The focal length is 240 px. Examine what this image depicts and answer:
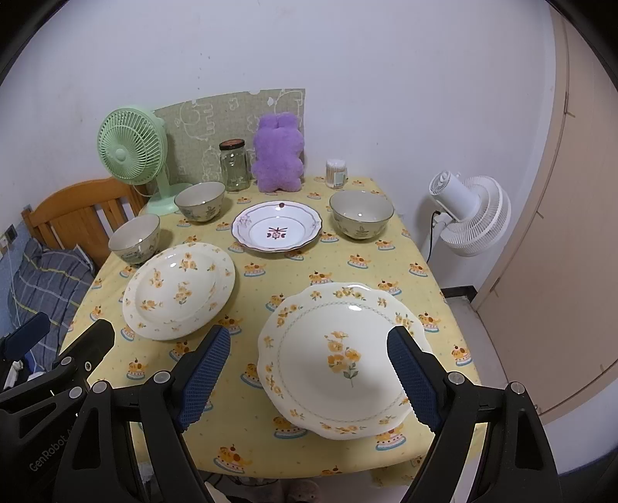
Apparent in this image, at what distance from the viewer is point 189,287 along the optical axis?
1.198ft

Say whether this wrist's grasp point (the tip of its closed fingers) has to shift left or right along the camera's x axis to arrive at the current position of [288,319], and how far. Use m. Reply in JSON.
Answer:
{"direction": "left", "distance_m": 0.027}

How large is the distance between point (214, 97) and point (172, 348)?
632 millimetres

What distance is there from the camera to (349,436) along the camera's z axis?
0.617 feet

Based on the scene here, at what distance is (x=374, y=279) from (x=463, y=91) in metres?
0.719

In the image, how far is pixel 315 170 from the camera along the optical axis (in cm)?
69.5

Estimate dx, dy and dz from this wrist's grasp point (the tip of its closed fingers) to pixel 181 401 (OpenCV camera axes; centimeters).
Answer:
(-4.4, 1.0, -6.6)

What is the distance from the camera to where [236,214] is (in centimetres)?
53.6

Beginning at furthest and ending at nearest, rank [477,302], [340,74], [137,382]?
[477,302] → [340,74] → [137,382]

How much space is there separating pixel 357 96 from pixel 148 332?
2.394ft

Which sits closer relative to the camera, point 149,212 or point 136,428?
point 136,428

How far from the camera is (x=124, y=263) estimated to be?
412mm

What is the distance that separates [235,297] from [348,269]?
19.3 centimetres

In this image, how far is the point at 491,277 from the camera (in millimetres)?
1025

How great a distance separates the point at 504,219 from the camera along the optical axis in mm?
499

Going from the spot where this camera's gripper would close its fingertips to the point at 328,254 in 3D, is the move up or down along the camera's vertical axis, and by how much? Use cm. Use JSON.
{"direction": "up", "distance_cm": 5.7}

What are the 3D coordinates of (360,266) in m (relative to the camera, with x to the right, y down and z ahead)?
(0.094, 0.001, 0.414)

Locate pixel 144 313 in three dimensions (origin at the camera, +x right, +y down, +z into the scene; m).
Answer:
(-0.253, 0.074, 0.301)

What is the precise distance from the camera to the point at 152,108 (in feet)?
1.587

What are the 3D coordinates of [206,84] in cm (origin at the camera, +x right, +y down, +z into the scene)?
(-28.2, -50.0, 47.5)

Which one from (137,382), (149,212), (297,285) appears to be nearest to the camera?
(137,382)

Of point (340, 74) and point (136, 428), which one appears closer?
point (136, 428)

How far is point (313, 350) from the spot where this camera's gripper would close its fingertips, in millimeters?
178

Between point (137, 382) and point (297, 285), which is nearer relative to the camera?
point (137, 382)

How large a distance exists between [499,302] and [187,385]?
1416mm

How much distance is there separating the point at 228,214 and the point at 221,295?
0.924ft

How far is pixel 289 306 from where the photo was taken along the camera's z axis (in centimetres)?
31.3
